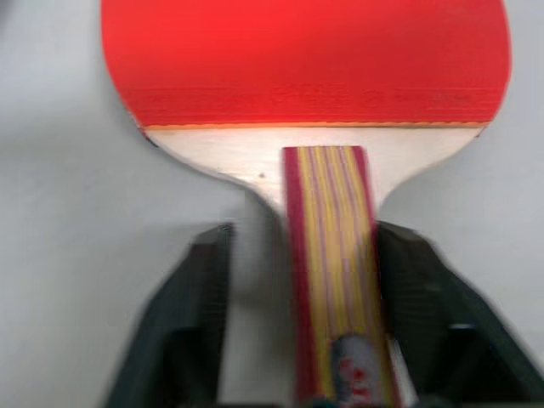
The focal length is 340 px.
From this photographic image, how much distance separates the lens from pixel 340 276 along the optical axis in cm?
8.7

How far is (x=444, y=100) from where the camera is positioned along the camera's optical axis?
0.113 m

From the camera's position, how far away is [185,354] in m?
0.064

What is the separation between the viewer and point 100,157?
112 mm

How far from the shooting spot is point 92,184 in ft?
0.360

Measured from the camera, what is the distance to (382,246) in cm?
8.8

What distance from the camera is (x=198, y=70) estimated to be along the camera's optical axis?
0.106 m

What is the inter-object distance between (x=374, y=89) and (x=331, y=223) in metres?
0.050

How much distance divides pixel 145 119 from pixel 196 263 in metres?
0.052

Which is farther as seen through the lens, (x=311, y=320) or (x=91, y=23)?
(x=91, y=23)

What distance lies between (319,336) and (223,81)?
3.15 inches

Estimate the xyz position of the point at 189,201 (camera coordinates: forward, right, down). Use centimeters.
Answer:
(11.3, -2.6, -0.1)

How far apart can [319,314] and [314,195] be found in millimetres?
32

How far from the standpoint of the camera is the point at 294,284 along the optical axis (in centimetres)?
9.0

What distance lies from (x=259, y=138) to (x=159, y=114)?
3.2cm

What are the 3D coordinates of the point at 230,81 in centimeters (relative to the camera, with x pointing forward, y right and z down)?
(10.7, -1.2, -3.9)

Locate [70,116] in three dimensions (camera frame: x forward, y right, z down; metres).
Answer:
(0.114, -0.068, -0.030)

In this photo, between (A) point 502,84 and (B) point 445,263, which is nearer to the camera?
(B) point 445,263

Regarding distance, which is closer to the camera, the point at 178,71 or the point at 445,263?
the point at 445,263

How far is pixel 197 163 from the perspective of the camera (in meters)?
0.102
